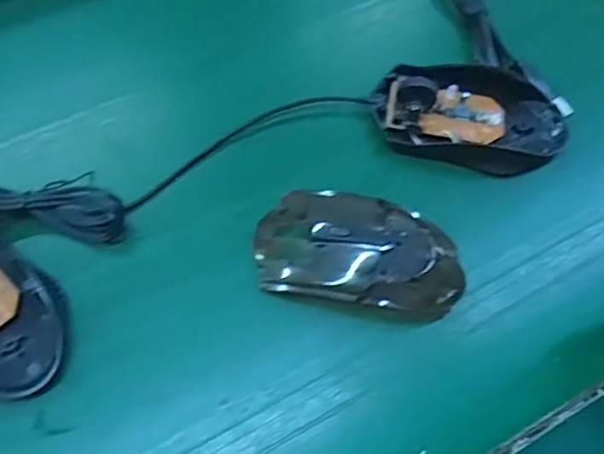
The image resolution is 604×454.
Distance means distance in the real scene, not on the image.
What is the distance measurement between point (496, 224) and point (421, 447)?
0.132 m

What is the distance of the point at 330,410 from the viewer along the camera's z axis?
0.277 meters

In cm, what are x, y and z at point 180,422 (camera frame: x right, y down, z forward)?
(-5.8, 9.4, 27.5)

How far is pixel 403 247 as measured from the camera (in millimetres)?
289

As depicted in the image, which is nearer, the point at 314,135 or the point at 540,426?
the point at 540,426

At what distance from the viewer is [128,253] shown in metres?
0.316

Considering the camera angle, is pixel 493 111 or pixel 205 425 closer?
pixel 205 425

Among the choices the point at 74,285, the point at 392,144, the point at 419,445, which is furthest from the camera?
the point at 392,144

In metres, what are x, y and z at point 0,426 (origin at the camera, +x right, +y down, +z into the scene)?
(-0.139, 0.092, 0.266)

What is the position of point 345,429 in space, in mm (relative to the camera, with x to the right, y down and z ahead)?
(21, 96, 274)

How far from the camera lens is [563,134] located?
34.6 centimetres

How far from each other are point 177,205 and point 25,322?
0.099 meters

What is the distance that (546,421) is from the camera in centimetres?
28.4

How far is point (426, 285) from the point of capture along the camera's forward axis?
0.961 ft

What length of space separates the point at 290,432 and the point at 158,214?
0.140 meters

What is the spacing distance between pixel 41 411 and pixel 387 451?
0.538ft

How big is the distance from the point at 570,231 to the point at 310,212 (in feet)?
0.488

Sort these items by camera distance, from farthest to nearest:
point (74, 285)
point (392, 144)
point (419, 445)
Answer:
1. point (392, 144)
2. point (74, 285)
3. point (419, 445)

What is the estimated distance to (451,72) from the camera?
355 millimetres

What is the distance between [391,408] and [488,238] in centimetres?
11.2

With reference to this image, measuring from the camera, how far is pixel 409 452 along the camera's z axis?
271 millimetres

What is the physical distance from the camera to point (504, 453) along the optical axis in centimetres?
27.6

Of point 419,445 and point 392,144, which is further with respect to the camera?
point 392,144
